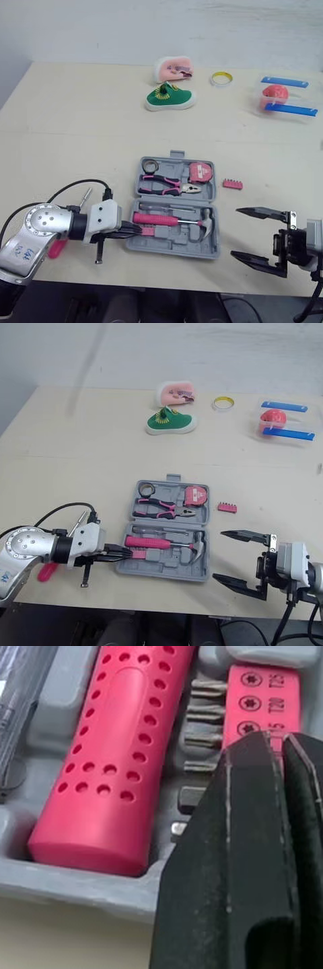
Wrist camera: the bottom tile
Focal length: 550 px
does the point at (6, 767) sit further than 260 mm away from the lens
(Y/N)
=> N
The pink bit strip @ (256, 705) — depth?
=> 115 mm or so.
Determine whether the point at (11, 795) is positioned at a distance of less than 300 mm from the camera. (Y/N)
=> Y
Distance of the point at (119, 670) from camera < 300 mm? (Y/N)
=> Y
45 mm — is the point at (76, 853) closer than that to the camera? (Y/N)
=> N
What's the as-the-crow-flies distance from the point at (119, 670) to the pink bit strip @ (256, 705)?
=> About 32 mm.
